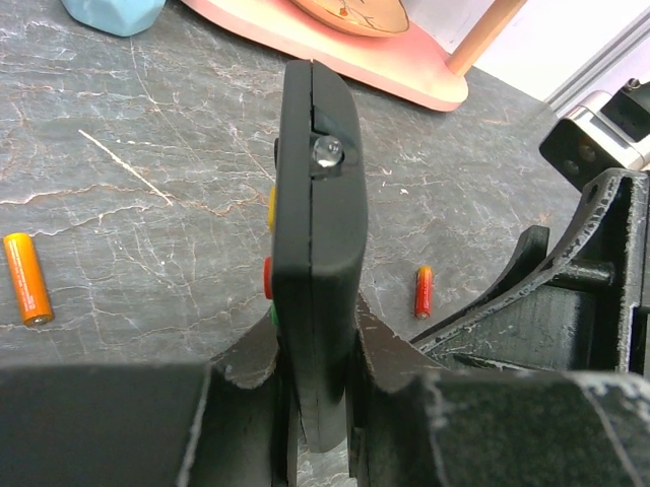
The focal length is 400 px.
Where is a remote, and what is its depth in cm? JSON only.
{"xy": [316, 223], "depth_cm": 6.6}
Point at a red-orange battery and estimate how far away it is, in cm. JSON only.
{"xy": [423, 291], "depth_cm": 29.5}
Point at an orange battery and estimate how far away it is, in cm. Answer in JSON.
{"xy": [26, 277], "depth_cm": 17.2}
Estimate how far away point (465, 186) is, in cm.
43.2
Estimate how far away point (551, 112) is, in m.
0.772
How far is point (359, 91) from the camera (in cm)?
42.4
